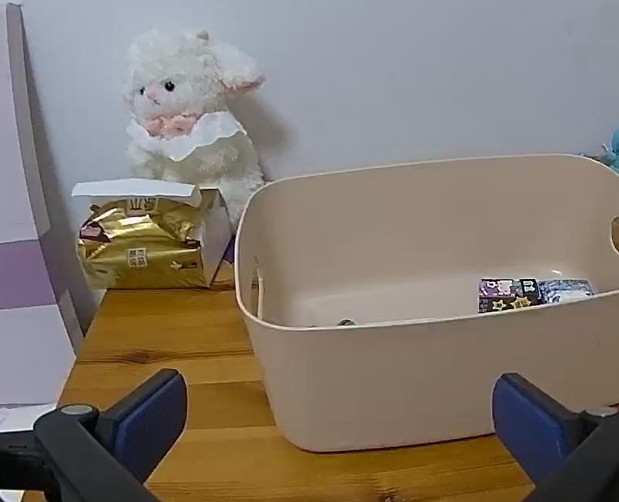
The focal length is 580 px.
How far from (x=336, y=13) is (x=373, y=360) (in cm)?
49.0

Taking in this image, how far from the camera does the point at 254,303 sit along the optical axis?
43.8cm

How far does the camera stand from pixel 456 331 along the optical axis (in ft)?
0.967

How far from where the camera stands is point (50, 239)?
2.326 ft

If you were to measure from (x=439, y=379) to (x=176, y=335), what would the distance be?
0.863 feet

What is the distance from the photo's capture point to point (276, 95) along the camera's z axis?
70.7 cm

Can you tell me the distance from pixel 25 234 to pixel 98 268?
192 mm

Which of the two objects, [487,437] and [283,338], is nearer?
[283,338]

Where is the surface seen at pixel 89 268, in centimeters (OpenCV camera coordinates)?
(-22.1, 1.8, 55.6)

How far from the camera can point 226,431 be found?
1.307 ft

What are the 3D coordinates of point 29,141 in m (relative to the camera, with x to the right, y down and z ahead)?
(-0.354, -0.136, 0.664)

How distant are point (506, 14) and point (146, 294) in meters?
0.540

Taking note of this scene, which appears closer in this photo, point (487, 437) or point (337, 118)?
point (487, 437)

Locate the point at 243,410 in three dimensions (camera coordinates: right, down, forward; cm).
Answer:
(-5.0, 11.7, 41.6)

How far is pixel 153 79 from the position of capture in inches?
22.97

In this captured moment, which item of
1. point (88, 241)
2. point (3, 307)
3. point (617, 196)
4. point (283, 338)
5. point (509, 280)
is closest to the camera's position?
point (283, 338)

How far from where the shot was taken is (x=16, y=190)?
65.2cm

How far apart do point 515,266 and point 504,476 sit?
0.750 ft

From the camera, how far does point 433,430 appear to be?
1.135 ft

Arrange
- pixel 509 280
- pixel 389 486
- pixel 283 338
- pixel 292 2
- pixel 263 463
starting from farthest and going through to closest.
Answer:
pixel 292 2 > pixel 509 280 > pixel 263 463 > pixel 389 486 > pixel 283 338

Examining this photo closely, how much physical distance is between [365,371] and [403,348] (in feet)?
0.086

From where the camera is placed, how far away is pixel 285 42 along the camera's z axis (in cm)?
67.2

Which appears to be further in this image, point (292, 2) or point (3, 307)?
point (3, 307)
